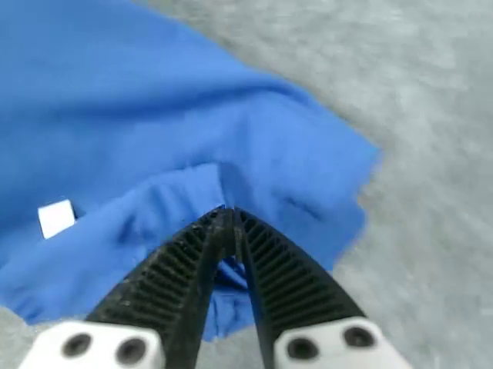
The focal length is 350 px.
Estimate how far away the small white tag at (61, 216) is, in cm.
16.0
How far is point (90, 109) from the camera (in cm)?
14.4
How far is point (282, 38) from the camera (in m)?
0.162
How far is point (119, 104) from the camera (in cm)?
14.3
